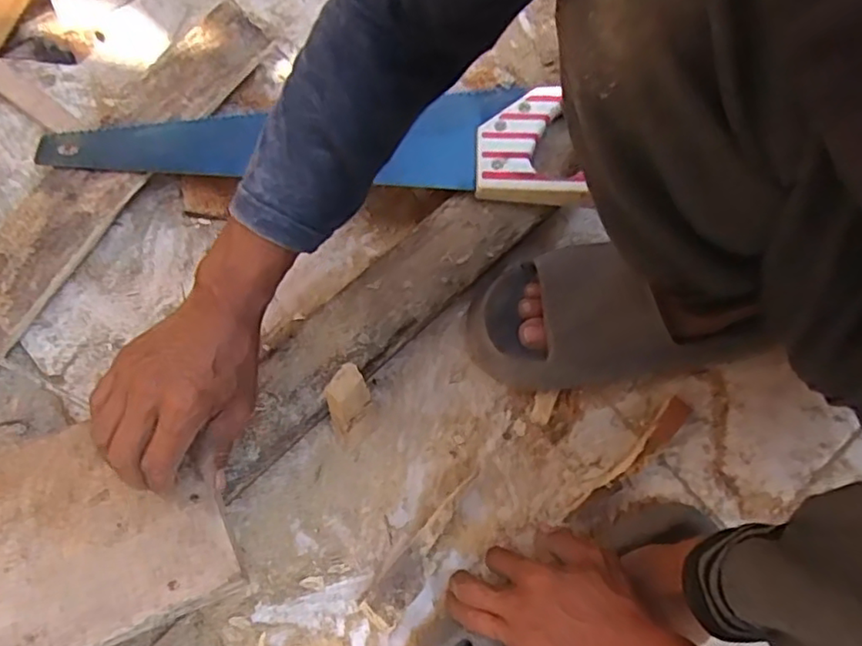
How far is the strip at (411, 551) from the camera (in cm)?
50.8
